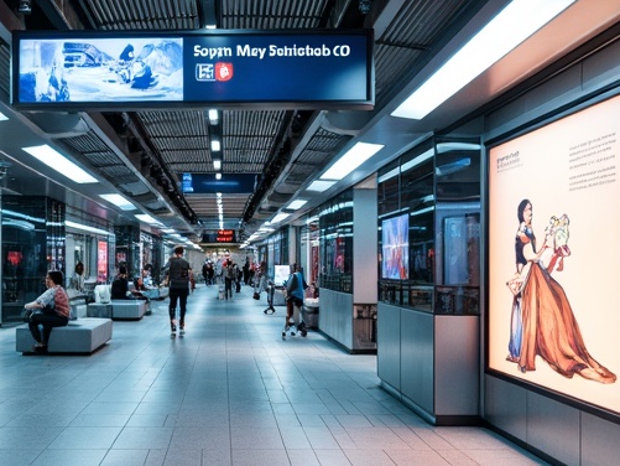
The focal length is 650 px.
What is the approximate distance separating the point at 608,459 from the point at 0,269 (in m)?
14.1

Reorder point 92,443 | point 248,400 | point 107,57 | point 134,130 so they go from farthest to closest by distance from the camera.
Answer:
point 134,130
point 248,400
point 92,443
point 107,57

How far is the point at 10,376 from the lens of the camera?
8539 millimetres

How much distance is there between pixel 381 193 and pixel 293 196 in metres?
5.74

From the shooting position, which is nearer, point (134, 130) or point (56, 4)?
point (56, 4)

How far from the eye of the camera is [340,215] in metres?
12.7

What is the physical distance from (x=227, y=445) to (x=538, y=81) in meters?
3.90

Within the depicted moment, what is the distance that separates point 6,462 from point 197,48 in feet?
11.2

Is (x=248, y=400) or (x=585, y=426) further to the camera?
(x=248, y=400)

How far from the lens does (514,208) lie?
5924 millimetres

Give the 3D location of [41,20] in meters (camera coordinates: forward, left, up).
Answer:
(6.31, 2.78, 2.18)

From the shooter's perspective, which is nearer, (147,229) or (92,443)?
(92,443)

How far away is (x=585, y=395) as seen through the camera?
15.6 feet

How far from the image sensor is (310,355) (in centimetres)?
1152

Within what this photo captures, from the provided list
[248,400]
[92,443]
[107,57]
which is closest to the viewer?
[107,57]

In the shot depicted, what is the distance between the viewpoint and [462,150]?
6.59 m

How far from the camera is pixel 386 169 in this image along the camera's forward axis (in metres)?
8.73

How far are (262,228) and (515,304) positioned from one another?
72.2ft

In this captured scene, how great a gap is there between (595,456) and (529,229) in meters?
1.83

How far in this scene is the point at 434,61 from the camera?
4753mm

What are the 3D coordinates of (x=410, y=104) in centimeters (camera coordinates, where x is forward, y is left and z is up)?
(585, -83, 113)

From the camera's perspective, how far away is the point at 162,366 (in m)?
9.75

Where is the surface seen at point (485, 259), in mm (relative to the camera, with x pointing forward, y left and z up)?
(6466, -1625, -254)
